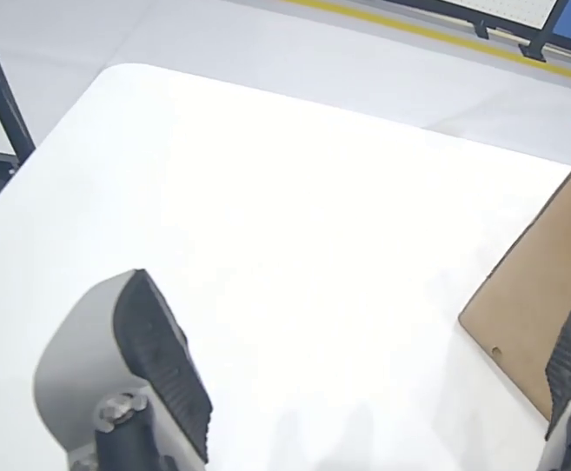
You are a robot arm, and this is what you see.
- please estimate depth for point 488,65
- Measured from the camera, point 488,65 is 198.5 centimetres away.
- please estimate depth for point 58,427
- Measured from the camera, point 58,427 is 8.8 centimetres away.
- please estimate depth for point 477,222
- Measured from the camera, point 477,222 is 35.2 centimetres away.
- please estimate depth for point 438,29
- Measured from the camera, point 438,29 is 213.9 centimetres away.
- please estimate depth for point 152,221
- Measured from the camera, point 152,221 is 32.5 centimetres away.
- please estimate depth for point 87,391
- Measured from the camera, point 87,391 is 8.8 centimetres away.
